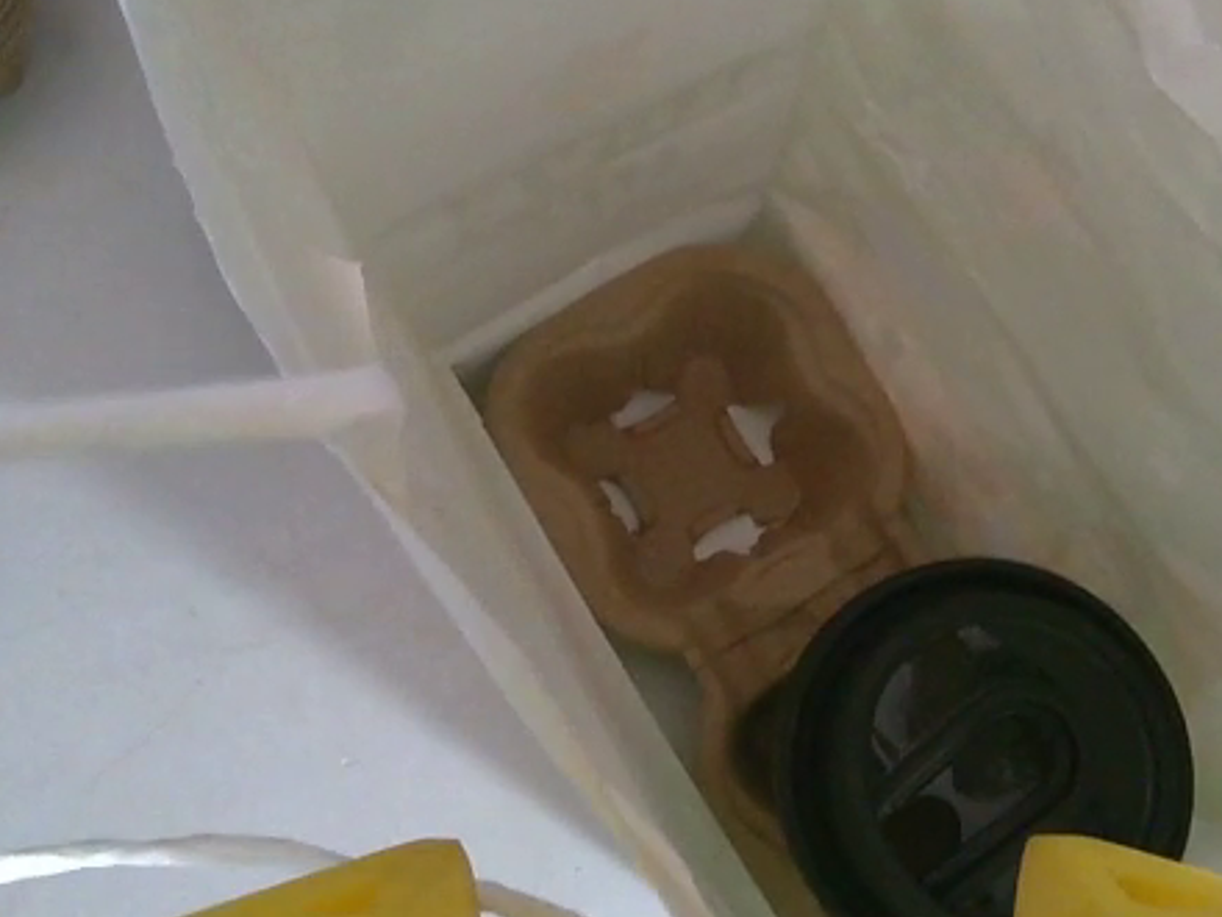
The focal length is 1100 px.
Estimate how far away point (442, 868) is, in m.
0.085
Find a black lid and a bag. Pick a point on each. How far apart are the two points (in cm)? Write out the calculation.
Black lid: pixel (976, 709), depth: about 22.0 cm
Bag: pixel (1178, 143), depth: about 16.5 cm
Gap in the image plane: about 9.9 cm
Depth gap = 22.0 - 16.5 = 5.5 cm
Straight-line distance = sqrt(gap in the image plane^2 + depth gap^2) = sqrt(9.9^2 + 5.5^2) = 11.3 cm
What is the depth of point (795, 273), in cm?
32.2
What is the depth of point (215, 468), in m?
0.332
